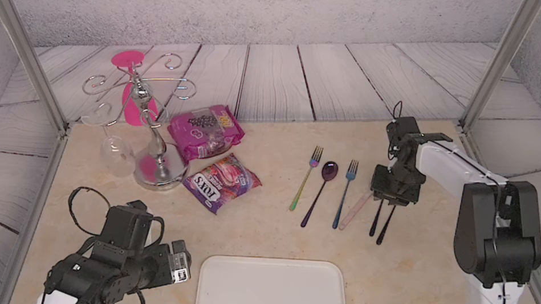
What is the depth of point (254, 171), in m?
1.125
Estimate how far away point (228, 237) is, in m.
1.001
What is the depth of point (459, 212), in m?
0.615
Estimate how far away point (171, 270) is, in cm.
69.6
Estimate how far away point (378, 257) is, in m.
0.968
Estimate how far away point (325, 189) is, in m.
1.083
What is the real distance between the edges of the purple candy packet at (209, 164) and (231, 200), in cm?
11.3
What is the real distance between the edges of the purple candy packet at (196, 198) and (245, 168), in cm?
14.3
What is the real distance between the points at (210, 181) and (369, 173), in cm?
41.2
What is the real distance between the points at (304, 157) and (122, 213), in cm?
64.5
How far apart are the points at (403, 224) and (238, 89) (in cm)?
54.8
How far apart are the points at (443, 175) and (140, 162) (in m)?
0.795
